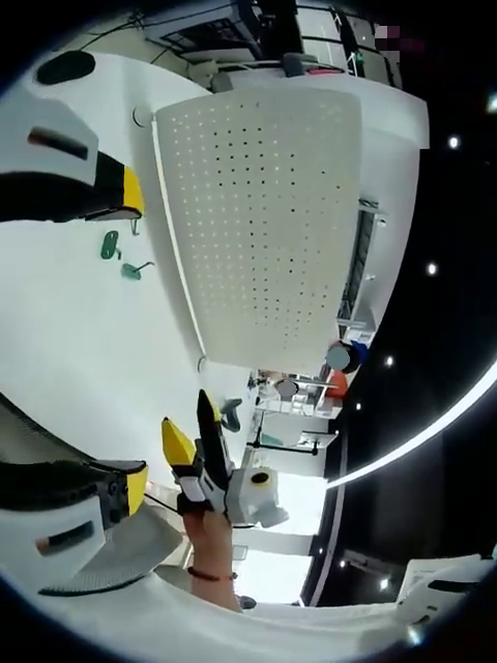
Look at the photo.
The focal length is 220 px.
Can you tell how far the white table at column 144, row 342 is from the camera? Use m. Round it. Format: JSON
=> {"value_m": 0.40}
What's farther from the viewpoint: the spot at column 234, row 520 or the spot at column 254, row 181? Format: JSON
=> {"value": "spot at column 254, row 181"}
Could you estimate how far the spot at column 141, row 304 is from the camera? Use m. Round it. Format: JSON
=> {"value_m": 0.37}
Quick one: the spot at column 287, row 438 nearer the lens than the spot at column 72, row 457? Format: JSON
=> {"value": false}
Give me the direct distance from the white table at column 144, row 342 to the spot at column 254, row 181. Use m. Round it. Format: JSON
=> {"value_m": 0.36}
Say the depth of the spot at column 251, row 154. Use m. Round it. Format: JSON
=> {"value_m": 0.28}
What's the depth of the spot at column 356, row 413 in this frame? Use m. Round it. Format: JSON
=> {"value_m": 4.39}
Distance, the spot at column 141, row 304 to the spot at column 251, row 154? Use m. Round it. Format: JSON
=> {"value_m": 0.33}
